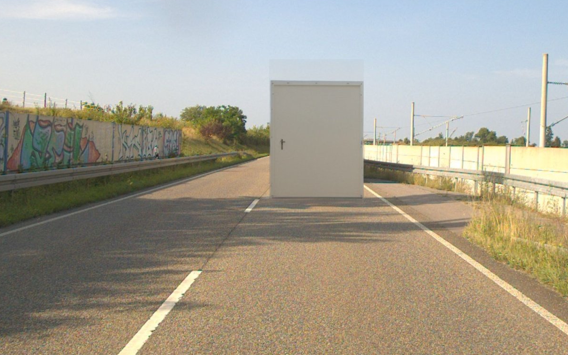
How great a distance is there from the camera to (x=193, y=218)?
50.4ft

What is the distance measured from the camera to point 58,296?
25.0 feet

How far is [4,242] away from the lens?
11.6m

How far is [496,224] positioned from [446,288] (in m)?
4.40

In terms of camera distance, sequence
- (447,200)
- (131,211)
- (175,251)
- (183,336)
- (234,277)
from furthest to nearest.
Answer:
(447,200) > (131,211) > (175,251) > (234,277) > (183,336)

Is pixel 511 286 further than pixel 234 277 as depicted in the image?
No

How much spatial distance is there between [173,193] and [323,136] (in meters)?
11.6

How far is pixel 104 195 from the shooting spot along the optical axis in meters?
20.2

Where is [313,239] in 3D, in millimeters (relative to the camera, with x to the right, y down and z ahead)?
(460, 925, 12041)

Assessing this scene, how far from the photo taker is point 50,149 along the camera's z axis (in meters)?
25.5

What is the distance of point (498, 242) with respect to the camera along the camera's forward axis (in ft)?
35.5

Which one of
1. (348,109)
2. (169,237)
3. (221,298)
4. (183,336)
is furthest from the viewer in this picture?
(348,109)

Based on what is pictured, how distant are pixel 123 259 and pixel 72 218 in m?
5.55

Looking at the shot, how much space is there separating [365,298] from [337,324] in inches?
46.1

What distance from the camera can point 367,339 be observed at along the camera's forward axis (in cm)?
600

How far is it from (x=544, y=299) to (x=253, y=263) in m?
3.69

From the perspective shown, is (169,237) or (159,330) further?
(169,237)

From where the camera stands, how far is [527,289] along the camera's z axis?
26.3 ft

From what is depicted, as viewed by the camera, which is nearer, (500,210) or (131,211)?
(500,210)

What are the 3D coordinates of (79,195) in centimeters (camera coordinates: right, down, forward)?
(-484, 39, 1841)

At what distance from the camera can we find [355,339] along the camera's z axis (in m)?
6.10

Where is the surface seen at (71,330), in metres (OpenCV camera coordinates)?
(-1.72, 1.18, 6.36)

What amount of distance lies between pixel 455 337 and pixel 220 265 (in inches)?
163
